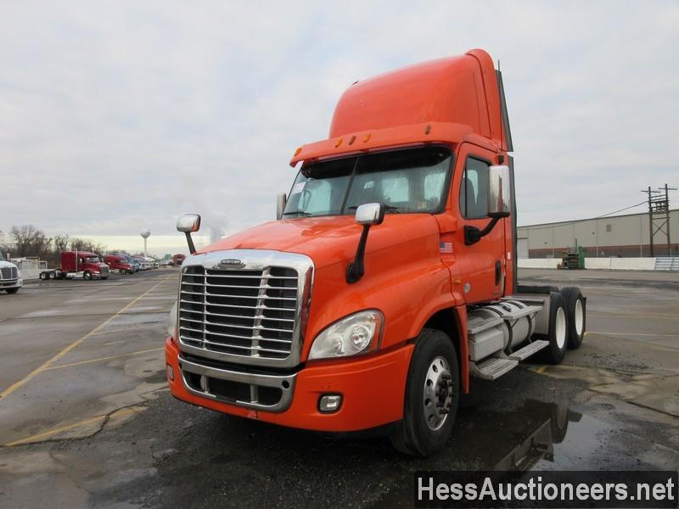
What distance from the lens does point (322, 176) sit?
5.03m

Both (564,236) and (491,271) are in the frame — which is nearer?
(491,271)

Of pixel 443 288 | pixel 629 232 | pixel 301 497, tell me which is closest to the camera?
pixel 301 497

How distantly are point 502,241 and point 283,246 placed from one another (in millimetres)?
3187

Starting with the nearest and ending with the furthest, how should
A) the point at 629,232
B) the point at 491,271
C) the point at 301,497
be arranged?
the point at 301,497 → the point at 491,271 → the point at 629,232

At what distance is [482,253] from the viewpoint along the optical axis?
4.86 meters

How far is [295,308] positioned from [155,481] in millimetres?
1685

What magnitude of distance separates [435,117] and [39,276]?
52.3 meters

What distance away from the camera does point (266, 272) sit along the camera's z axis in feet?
10.7

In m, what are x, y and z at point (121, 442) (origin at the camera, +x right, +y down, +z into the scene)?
(-1.96, 1.69, 4.11)

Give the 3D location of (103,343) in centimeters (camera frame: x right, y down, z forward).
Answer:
(-471, 177, 908)

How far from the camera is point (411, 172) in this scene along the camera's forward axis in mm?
4496

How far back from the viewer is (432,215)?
4164 mm

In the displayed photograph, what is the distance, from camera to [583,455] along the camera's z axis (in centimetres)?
370

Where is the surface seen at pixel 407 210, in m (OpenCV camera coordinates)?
(0.65, -0.41, 4.31)

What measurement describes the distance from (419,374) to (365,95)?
12.1 ft

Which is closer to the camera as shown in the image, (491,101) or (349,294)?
(349,294)

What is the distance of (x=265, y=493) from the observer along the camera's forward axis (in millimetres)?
3143

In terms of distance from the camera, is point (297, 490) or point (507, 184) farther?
point (507, 184)

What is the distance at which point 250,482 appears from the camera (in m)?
3.30

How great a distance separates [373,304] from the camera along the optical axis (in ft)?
10.7

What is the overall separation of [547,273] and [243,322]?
36100 millimetres

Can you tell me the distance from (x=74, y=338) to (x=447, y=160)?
29.5 feet
